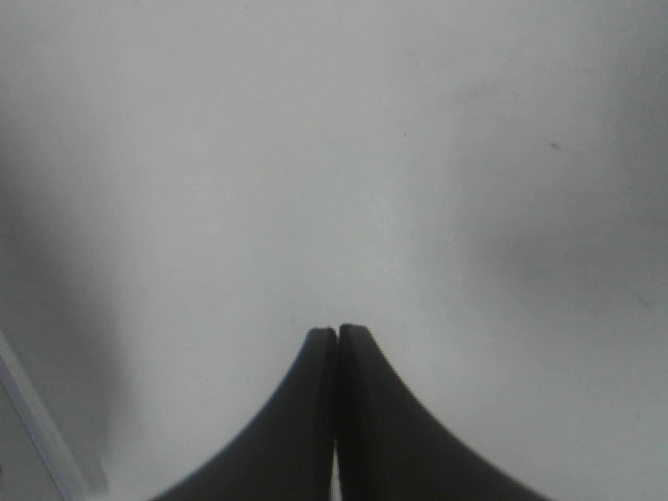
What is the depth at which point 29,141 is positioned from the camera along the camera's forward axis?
0.282 meters

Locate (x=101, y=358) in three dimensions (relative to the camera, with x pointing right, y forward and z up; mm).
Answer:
(-122, 276, -67)

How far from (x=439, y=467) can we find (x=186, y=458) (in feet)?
0.752

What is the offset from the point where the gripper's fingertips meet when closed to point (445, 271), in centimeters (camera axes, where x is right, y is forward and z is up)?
(4.4, 8.8, 1.5)

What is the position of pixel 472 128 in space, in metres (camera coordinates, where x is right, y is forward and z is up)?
(0.053, 0.201, 0.039)

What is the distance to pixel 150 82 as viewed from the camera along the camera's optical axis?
252mm

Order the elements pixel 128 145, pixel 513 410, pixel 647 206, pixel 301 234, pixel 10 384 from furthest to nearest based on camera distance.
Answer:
pixel 10 384 > pixel 128 145 > pixel 301 234 > pixel 513 410 > pixel 647 206

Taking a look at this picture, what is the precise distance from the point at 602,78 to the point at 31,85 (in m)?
0.272

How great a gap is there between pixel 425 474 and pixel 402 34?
18.0cm

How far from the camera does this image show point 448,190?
205mm

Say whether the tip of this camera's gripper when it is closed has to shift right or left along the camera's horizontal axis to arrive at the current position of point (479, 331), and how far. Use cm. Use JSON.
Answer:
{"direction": "right", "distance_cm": 5.7}

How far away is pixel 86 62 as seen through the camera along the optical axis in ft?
0.870

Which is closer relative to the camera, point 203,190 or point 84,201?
point 203,190

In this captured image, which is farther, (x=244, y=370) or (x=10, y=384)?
(x=10, y=384)

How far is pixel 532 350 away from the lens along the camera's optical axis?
199 mm

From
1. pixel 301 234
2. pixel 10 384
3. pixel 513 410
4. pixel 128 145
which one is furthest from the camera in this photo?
pixel 10 384

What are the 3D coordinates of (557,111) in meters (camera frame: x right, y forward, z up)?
(0.081, 0.190, 0.043)

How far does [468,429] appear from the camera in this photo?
21.0 centimetres

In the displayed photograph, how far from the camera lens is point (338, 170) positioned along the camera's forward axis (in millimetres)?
221

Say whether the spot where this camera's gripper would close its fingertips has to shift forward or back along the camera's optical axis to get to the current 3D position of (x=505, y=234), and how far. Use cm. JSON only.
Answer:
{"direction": "forward", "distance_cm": 7.9}

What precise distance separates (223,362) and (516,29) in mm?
189

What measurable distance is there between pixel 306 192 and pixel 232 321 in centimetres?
7.2

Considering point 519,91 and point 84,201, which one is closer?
point 519,91

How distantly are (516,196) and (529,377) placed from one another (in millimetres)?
69

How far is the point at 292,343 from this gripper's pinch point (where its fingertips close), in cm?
11.7

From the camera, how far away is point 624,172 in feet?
0.602

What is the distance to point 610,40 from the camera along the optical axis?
0.182 meters
